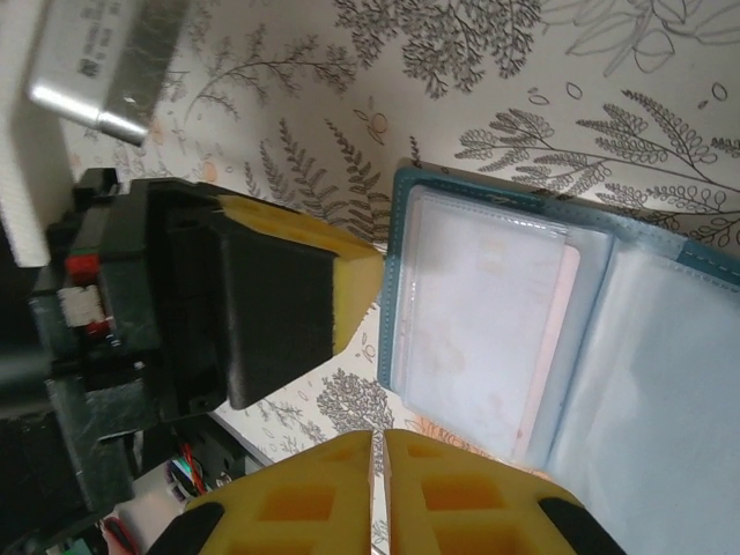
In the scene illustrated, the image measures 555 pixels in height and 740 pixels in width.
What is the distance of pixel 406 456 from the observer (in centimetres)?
7.7

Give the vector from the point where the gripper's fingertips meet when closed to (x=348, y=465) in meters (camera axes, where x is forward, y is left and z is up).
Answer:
(-0.019, 0.005, 0.005)

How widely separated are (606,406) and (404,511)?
10.7 cm

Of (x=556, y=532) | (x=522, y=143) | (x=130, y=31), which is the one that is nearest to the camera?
(x=556, y=532)

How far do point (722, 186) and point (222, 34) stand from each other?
0.212 metres

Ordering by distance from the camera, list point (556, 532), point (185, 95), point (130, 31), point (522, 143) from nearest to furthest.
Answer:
point (556, 532)
point (130, 31)
point (522, 143)
point (185, 95)

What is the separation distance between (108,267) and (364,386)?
6.24 inches

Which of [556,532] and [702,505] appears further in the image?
[702,505]

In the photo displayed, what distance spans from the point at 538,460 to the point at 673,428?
0.051m

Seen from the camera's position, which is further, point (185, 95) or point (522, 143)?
point (185, 95)

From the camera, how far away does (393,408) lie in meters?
0.222

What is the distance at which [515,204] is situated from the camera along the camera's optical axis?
0.150 m

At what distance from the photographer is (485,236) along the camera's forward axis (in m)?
0.151

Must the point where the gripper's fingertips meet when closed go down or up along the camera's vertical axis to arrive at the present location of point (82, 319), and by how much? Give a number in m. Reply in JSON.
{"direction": "up", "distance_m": 0.027}

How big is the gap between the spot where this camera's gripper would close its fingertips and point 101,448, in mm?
65

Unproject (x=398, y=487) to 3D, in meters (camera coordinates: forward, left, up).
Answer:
(0.067, -0.004, -0.031)

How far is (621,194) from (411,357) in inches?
4.07

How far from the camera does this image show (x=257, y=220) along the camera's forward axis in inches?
5.47

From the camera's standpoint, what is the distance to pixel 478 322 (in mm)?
165

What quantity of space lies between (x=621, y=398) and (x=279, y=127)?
0.177m

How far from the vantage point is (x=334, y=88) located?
0.602 ft

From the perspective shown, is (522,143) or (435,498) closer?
(435,498)

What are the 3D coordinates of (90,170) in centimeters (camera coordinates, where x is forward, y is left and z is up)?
(15.8, 10.0, 3.8)

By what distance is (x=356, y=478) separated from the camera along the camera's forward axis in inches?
2.74

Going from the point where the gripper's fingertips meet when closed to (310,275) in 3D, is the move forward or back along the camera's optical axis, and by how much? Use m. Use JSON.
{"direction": "forward", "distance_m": 0.042}

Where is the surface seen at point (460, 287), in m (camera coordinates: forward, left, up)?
(0.165, -0.032, -0.004)

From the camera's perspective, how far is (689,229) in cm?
12.3
